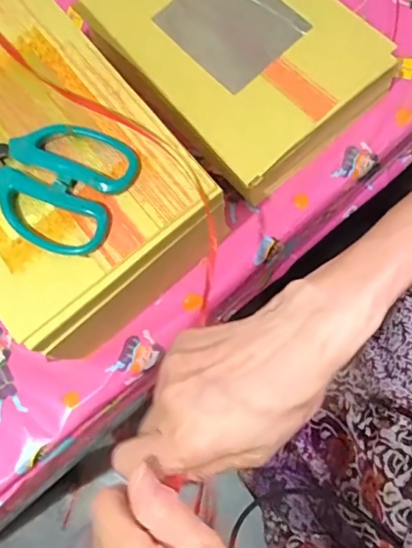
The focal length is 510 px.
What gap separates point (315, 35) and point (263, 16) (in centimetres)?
4.9

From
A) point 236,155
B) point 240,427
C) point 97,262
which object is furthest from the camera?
point 236,155

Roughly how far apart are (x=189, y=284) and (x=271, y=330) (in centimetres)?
17.3

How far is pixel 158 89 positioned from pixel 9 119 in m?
0.12

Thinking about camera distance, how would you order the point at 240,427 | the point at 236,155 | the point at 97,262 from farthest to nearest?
the point at 236,155, the point at 97,262, the point at 240,427

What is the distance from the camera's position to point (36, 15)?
37.7 cm

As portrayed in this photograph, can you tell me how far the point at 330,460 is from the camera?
492 millimetres

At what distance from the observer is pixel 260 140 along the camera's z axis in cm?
40.4

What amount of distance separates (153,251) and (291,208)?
0.15m

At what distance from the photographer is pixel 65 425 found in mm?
416

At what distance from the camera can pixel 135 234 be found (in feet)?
1.11

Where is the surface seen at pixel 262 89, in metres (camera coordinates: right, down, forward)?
(0.046, -0.149, 0.410)

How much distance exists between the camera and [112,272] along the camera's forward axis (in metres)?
0.34

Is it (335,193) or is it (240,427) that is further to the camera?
(335,193)

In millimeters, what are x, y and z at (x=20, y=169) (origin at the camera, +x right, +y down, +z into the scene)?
(-124, -70, 352)

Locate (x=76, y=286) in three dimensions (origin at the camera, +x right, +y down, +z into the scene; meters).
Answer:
(-0.083, 0.008, 0.338)

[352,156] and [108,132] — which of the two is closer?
[108,132]

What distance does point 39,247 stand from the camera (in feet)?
1.11

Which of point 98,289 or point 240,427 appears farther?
point 98,289

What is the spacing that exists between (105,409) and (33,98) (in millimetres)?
247

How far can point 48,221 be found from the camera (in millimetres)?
347

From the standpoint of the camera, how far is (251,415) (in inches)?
9.89

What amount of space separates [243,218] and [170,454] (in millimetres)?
239
